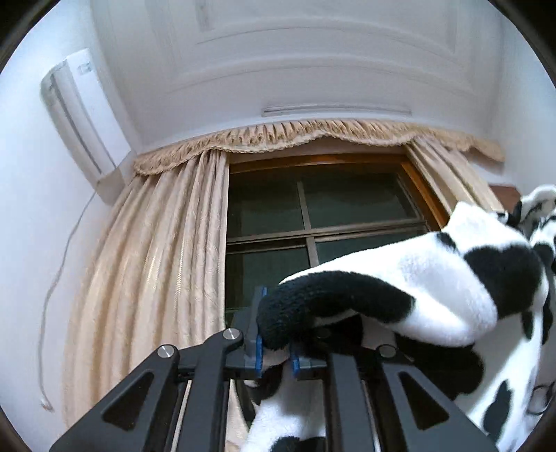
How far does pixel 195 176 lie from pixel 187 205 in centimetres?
23.8

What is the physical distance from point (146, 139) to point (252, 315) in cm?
187.5

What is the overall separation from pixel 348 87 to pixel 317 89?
23.1 centimetres

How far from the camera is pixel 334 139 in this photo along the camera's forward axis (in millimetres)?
1262

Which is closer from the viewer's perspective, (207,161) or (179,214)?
(179,214)

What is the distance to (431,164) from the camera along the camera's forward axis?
1094 mm

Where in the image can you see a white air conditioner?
(82,115)

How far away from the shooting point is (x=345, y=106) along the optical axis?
4.335 ft

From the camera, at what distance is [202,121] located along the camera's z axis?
1384 mm

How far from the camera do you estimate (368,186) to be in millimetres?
1346

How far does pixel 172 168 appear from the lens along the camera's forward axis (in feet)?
4.160

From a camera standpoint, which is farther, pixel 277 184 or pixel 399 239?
pixel 277 184

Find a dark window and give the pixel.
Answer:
[313, 223]

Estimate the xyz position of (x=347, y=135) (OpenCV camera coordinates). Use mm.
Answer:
(493, -662, 1239)

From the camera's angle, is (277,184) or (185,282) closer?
(185,282)

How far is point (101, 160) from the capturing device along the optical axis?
937 mm

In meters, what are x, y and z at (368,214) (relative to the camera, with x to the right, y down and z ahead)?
(0.575, -0.132, 1.200)

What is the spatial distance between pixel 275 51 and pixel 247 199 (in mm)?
1050

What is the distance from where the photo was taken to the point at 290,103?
133.1cm
